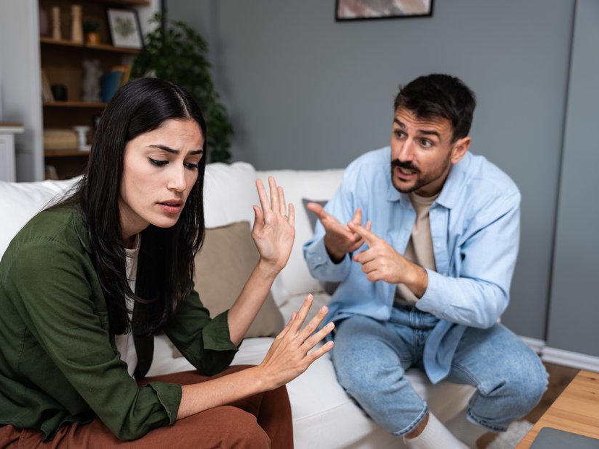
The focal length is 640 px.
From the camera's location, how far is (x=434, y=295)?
1.59 m

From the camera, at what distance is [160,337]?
6.08 feet

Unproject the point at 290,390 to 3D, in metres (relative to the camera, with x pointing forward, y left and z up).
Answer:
(1.58, 0.02, -0.41)

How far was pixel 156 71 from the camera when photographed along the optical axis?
3.61 metres

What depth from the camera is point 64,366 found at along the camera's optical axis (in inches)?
39.3

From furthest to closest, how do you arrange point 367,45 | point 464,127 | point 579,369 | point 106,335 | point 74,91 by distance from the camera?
point 74,91 → point 367,45 → point 579,369 → point 464,127 → point 106,335

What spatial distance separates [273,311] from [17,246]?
1026 mm

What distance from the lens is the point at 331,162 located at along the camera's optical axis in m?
3.60

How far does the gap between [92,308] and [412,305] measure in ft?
3.41

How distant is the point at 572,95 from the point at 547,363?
120 centimetres

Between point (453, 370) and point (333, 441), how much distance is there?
1.37 feet

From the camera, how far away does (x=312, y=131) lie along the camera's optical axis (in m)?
3.65

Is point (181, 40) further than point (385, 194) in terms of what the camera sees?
Yes

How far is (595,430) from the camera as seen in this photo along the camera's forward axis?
1.27 meters

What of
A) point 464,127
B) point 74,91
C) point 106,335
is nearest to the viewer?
point 106,335

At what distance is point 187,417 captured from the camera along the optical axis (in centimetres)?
111

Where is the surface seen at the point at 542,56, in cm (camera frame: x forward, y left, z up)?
(289, -110, 76)

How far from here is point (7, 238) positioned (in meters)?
1.47

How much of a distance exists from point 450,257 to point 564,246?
1246 millimetres

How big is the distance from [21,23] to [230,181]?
6.72ft

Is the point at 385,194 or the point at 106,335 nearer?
the point at 106,335

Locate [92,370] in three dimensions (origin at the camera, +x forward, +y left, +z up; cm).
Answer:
(100, 33, -23)
